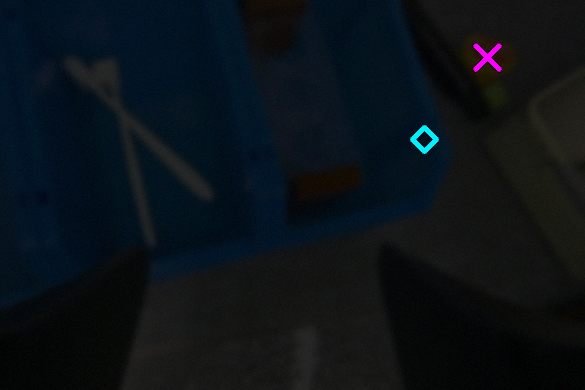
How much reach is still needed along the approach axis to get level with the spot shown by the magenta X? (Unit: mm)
Approximately 325 millimeters.

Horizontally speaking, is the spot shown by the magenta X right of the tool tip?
Yes.

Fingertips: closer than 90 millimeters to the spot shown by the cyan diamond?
No.

